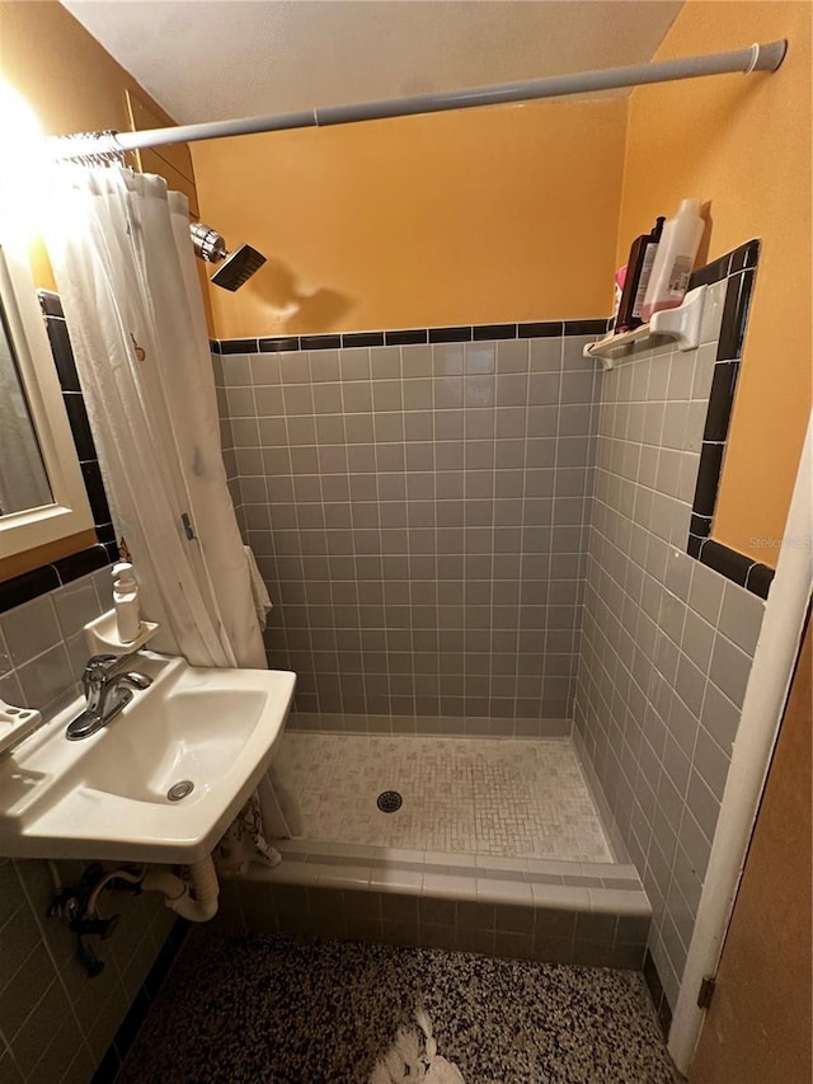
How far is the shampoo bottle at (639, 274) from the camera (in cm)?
100.5
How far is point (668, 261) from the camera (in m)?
0.910
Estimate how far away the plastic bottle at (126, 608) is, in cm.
94.8
